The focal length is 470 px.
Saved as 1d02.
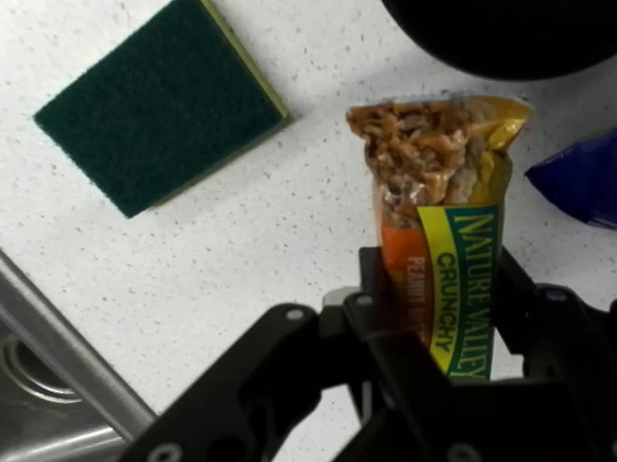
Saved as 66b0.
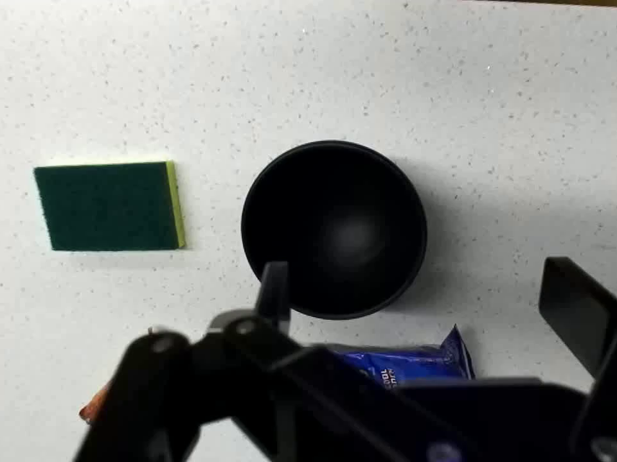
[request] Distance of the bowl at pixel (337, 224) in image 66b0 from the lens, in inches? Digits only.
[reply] 14
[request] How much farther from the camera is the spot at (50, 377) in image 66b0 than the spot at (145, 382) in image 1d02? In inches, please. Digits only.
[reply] 4
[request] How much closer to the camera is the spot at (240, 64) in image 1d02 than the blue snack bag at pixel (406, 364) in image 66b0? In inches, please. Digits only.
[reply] 5
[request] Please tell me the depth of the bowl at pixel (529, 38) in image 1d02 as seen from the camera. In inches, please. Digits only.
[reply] 7
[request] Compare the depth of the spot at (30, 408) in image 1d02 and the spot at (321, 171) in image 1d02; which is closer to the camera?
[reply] spot at (321, 171) in image 1d02
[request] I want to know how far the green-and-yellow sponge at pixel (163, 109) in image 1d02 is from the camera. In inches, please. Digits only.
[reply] 9
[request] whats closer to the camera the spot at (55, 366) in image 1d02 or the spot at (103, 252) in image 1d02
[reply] spot at (103, 252) in image 1d02
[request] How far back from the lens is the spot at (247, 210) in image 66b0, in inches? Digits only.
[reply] 12
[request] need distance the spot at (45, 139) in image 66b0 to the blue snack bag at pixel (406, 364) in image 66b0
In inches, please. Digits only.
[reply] 13
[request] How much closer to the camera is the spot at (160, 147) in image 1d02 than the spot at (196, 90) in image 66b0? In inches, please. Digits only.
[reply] 4
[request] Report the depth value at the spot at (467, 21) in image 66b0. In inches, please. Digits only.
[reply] 12
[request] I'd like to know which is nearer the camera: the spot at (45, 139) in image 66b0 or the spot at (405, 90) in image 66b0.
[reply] spot at (405, 90) in image 66b0
